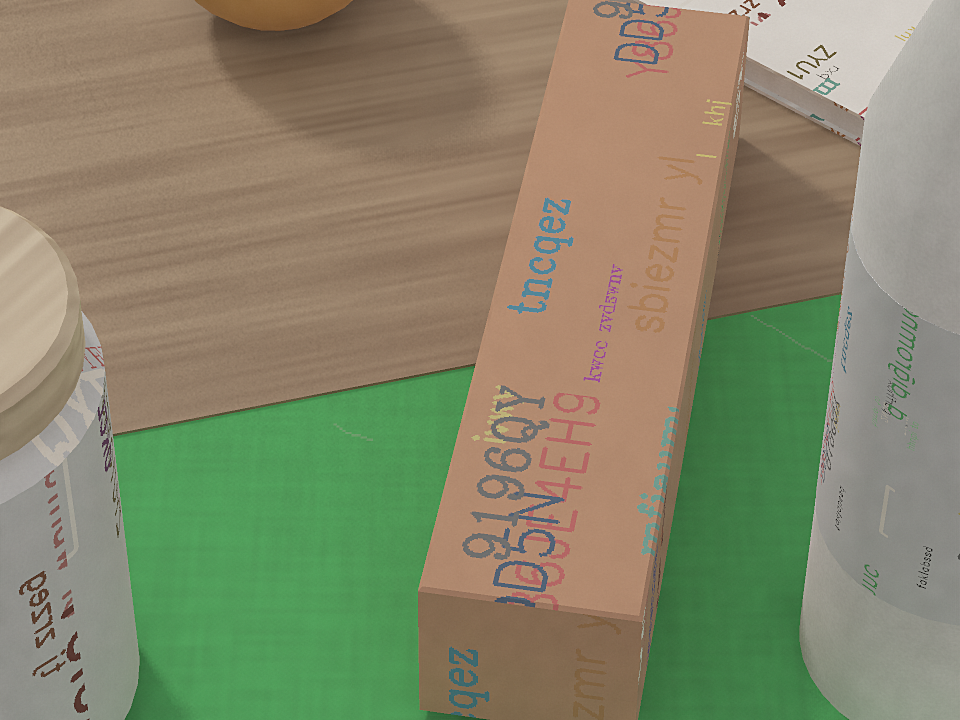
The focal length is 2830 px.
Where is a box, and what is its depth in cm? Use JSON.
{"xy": [586, 375], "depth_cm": 60.1}
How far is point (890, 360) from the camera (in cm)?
51.6
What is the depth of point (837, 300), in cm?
67.6
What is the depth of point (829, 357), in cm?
66.2
